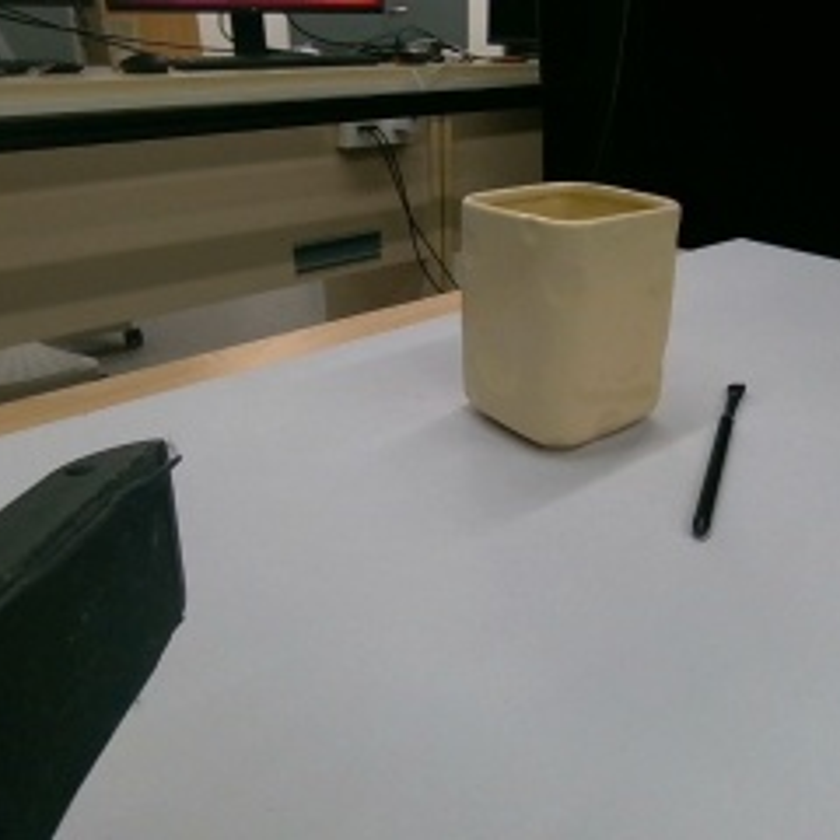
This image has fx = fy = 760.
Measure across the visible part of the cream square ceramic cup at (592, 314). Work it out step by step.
True span ≈ 9.7 cm
Edge pixels: (463, 314), (670, 314)
Apparent span = 670 - 463 = 207 px
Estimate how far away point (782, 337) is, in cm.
49.6
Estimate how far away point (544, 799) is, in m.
0.196
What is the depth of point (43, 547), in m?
0.066
